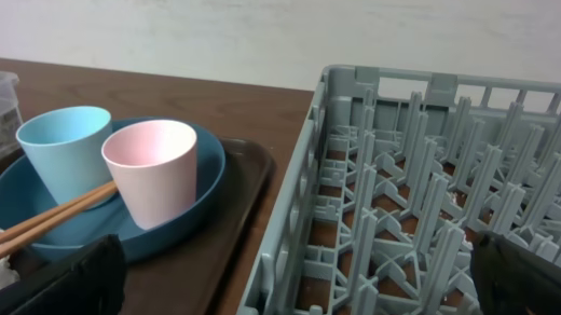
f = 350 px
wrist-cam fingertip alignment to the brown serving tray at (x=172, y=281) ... 0.10 m left; 0.15 m down
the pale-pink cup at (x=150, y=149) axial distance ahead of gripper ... 0.22 m
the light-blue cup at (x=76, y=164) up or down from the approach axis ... down
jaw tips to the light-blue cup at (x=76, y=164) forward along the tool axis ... 0.19 m
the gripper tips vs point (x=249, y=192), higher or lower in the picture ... lower
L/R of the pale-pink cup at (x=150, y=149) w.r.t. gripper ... left
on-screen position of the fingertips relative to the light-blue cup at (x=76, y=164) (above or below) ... below
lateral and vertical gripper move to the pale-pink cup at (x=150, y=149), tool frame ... 0.13 m left; 0.08 m down
